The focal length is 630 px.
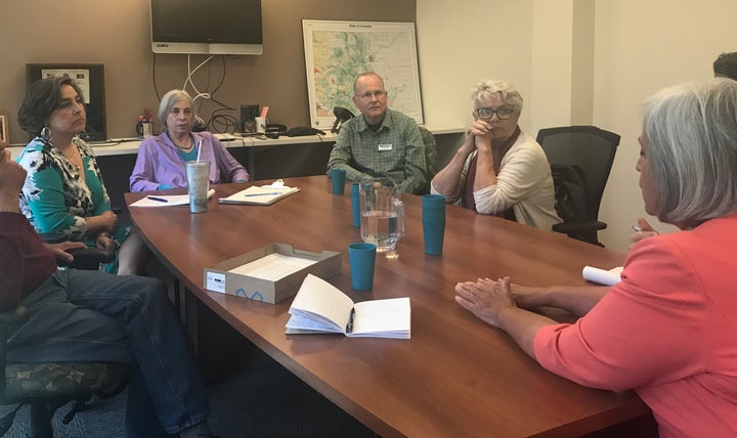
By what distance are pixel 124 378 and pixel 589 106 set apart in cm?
312

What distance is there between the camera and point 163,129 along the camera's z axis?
3576 millimetres

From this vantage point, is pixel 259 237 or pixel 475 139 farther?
pixel 475 139

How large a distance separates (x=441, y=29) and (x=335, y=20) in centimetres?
86

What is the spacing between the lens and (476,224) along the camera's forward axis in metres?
2.11

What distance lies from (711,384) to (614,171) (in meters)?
3.10

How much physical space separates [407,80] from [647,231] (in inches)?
154

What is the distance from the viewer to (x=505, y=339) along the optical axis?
3.84 ft

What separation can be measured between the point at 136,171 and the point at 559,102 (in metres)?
2.49

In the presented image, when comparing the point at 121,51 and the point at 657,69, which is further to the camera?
the point at 121,51

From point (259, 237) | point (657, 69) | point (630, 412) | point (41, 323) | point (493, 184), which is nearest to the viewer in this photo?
point (630, 412)

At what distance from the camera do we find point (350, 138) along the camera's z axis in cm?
368

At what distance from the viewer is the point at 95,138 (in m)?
4.21

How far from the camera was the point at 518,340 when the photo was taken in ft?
3.69

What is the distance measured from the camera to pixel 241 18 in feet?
15.1

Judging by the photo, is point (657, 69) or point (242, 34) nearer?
point (657, 69)

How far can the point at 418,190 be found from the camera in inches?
138

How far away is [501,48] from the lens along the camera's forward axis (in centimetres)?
443

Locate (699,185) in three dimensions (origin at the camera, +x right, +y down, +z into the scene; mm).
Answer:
(513, -52, 981)

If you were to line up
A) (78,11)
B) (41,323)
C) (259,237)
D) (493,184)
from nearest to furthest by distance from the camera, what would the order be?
(41,323), (259,237), (493,184), (78,11)

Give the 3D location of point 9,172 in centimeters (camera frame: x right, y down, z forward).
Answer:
(-101, -13, 178)

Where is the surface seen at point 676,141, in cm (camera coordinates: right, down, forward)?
(48, -12, 99)

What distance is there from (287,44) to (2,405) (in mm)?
3781
